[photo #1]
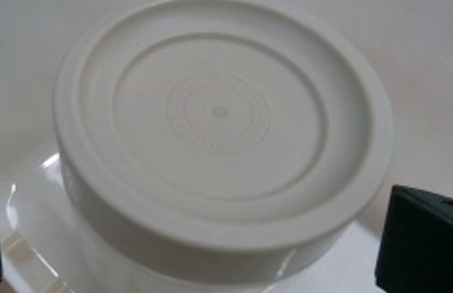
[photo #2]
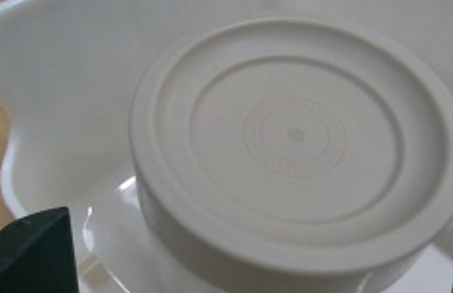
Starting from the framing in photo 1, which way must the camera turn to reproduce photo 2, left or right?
left

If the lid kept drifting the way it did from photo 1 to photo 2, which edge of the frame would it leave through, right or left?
right

